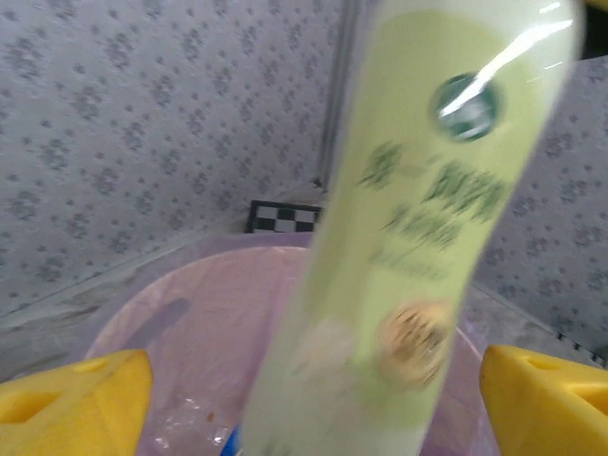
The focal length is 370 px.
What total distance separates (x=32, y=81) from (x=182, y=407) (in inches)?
17.30

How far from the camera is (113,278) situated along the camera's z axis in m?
0.657

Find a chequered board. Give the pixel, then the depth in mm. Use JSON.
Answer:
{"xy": [283, 217], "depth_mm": 792}

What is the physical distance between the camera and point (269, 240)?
0.327 meters

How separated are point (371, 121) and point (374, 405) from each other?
84 millimetres

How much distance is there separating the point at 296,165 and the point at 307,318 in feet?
2.811

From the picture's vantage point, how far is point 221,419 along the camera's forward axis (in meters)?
0.390

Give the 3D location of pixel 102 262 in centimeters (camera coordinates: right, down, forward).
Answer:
(-37.6, 6.2, 67.4)

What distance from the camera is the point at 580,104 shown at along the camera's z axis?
0.594m

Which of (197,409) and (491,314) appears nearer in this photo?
(197,409)

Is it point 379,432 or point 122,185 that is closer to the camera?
point 379,432

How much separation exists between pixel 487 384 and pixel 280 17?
2.445 feet

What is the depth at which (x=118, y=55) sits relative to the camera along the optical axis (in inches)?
20.62

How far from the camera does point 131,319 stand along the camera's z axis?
263 mm

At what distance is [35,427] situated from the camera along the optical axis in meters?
0.059

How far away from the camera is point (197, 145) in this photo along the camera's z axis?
70.0 cm

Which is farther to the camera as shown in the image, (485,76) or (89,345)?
(89,345)

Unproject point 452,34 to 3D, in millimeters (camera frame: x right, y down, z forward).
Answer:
(37, -50, 96)
